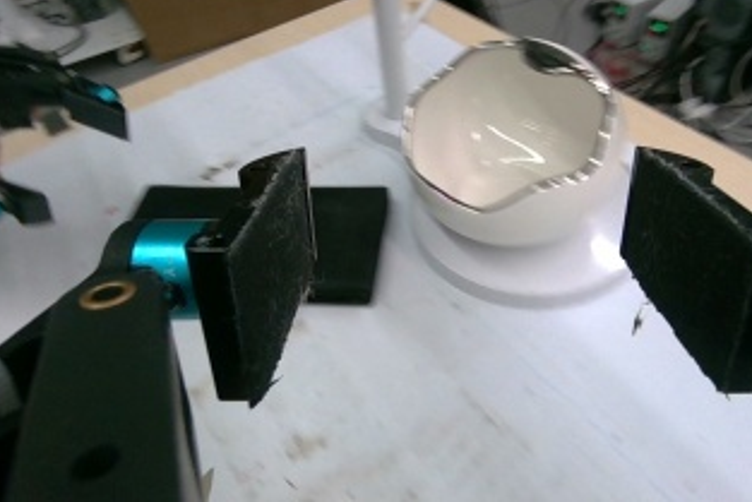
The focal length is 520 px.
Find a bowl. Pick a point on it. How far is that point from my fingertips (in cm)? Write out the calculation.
Where the fingertips would meet: at (468, 243), depth ≈ 11.2 cm
Bowl: at (510, 135), depth ≈ 36.9 cm
Ahead = object depth − fingertip depth = 36.9 − 11.2 = 25.7 cm
Right of the fingertips ≈ 5.0 cm
Down from the fingertips ≈ -6.1 cm
Distance = √(ahead² + right² + down²) = √(25.7² + 5.0² + (-6.1)²) = 26.9 cm
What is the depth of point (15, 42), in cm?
176.2
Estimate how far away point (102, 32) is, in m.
1.772
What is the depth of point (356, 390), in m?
0.296
